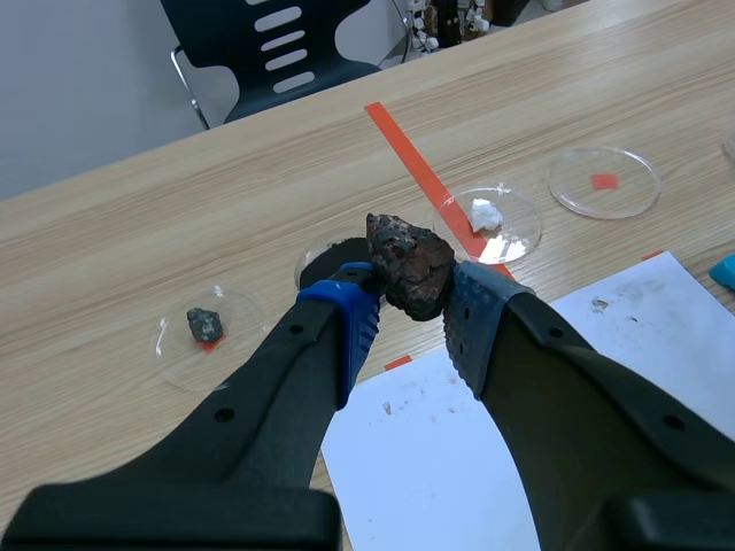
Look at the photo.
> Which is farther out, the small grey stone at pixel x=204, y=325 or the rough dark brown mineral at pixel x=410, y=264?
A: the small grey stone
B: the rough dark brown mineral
A
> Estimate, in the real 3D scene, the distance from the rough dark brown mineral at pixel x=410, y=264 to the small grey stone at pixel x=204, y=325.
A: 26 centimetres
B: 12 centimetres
A
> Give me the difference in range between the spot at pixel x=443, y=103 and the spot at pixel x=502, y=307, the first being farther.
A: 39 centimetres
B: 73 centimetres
A
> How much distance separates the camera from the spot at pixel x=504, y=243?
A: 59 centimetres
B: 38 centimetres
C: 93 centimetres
B
